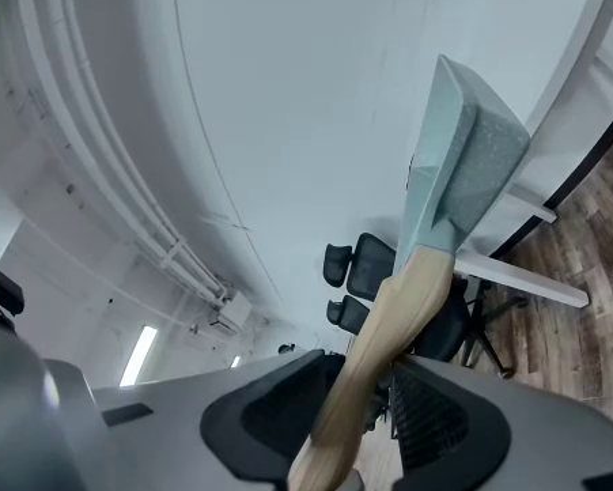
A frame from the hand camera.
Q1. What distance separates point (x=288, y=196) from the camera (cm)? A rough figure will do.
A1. 154 cm

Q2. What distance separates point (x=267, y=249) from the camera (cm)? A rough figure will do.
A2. 237 cm

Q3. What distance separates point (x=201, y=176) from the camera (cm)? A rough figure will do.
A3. 176 cm

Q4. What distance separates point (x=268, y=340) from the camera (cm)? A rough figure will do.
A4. 455 cm

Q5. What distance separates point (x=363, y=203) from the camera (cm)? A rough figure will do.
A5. 128 cm

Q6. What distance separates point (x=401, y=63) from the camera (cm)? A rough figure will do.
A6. 59 cm

